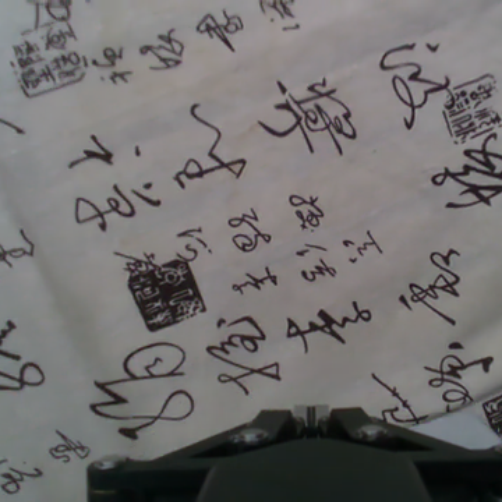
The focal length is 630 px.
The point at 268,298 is 0mm above the table.
